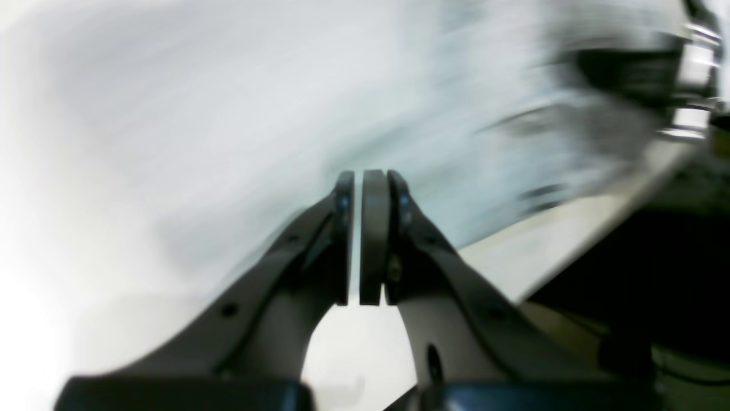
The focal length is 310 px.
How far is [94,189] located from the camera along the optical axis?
12.8 centimetres

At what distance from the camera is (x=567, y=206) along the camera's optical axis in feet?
0.812

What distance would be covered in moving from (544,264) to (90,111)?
0.287m

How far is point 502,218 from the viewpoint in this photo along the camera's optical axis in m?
0.220

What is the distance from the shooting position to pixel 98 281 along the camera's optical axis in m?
0.129

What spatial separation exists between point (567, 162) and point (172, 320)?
0.281 meters

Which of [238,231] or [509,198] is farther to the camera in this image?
[509,198]

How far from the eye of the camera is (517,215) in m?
0.226

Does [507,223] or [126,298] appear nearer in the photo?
[126,298]

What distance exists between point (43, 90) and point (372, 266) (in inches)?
5.83

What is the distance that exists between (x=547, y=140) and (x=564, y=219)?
0.214 ft

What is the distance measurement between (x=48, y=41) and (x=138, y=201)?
0.071 m

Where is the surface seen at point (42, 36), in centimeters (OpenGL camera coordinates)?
(-13.1, 6.9, -12.0)

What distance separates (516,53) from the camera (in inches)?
8.53

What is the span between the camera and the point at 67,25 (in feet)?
0.403

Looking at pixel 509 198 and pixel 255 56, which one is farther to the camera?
pixel 509 198

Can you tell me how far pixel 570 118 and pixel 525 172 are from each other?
0.206 feet

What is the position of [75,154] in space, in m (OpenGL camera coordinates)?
(-0.121, 0.022, -0.125)

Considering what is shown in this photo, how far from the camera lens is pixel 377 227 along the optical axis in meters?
0.094

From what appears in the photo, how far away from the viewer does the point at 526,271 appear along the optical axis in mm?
233

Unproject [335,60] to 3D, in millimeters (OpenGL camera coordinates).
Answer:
(-19, 80, -167)
